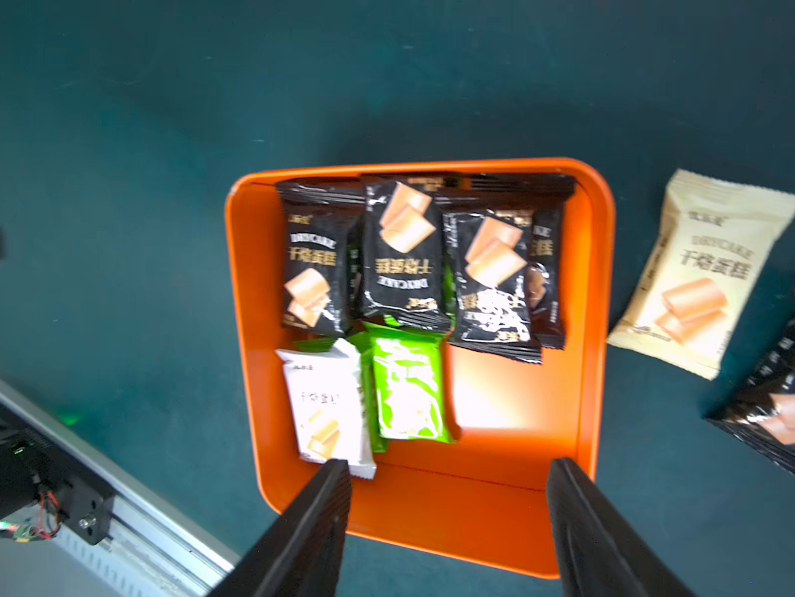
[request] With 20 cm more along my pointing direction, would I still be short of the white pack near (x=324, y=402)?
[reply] no
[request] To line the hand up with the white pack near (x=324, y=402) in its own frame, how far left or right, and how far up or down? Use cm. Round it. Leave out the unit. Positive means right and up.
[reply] -7, -6
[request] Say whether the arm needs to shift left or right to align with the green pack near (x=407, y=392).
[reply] left
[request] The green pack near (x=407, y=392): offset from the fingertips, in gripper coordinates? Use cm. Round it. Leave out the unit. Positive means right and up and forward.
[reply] -2, -6, 10
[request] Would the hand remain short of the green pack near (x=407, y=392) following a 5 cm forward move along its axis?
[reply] yes
